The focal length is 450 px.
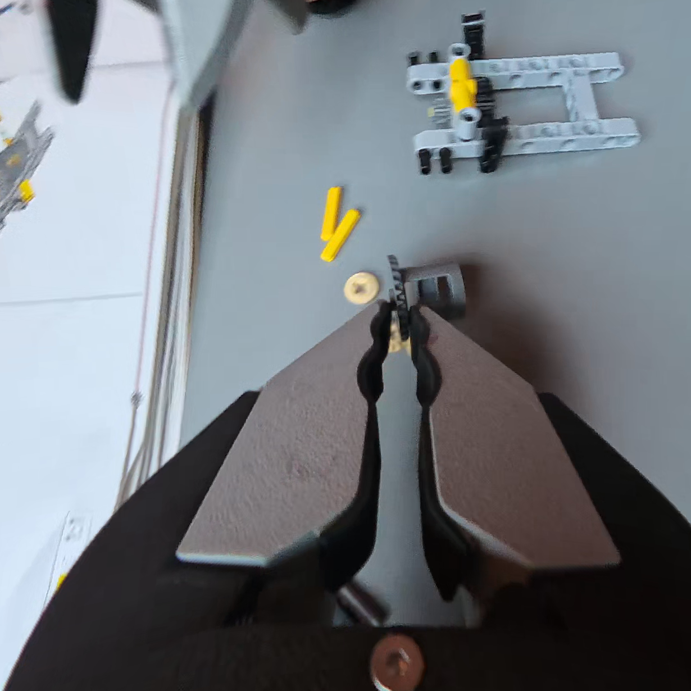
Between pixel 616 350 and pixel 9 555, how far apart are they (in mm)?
230

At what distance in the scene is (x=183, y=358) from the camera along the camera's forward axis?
0.620 feet

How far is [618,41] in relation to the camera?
0.588 ft

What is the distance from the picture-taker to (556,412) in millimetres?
85

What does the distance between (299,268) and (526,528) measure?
14.3cm

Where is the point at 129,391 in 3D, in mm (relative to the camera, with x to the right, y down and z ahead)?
(-80, 18, 185)

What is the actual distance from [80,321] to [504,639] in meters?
0.199

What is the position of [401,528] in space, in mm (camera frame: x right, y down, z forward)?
(20, 62, 151)

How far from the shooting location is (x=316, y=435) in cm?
8.6

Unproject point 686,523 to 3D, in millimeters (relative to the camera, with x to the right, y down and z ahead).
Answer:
(52, 27, 62)

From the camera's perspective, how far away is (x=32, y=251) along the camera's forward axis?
0.215m

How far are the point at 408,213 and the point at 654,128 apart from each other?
4.06 inches

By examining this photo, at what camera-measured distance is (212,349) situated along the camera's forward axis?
0.188m

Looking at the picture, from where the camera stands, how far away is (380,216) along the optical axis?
18.5 cm

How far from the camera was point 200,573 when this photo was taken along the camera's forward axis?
0.216 feet

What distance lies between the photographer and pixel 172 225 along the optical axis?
0.195m
